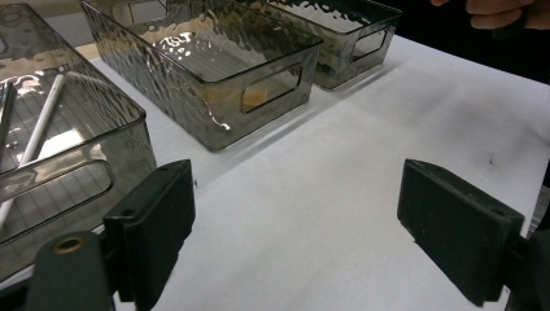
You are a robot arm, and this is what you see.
Distance from the pale stick @ 42,119 to pixel 372,104? Tell me briefly.
Answer:
Best guess: 36.3 centimeters.
how far away is the pale stick @ 42,119 from the camera in this shot
Tell me briefly.
Answer:
Roughly 26.9 centimeters.
I want to know how far pixel 427,237 is from the camera. Tell me briefly.
Answer:
Approximately 8.3 centimeters.
Now determine: pixel 193,245 or pixel 152,113, which is farther from the camera? Tell me briefly.
Answer:
Probably pixel 152,113.
Find the real distance, not the image one, between pixel 327,287 and pixel 410,180. Tell me briefly.
Answer:
The distance is about 13.2 centimeters.
Camera distance of pixel 410,180? Tell me briefly.
Answer:
Depth: 8.7 centimeters.
Measured from the camera, is pixel 327,287 farther than pixel 3,112?
Answer:
no
Based on this photo, what's the distance between pixel 3,112 and pixel 427,237? Tell me briefly.
Answer:
Best guess: 38.1 centimeters.
